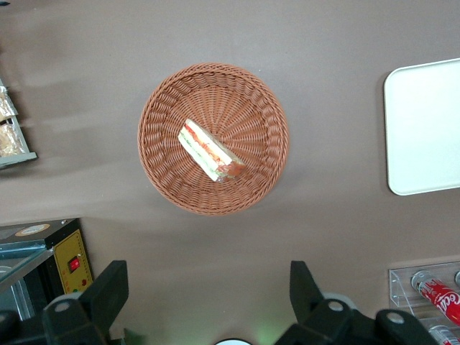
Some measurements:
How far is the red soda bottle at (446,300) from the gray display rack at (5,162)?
Around 92 cm, point to point.
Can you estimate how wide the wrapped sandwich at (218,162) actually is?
It's about 6 cm across.
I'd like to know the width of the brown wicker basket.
The brown wicker basket: about 29 cm.
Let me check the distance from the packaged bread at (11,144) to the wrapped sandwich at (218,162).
Roughly 45 cm.
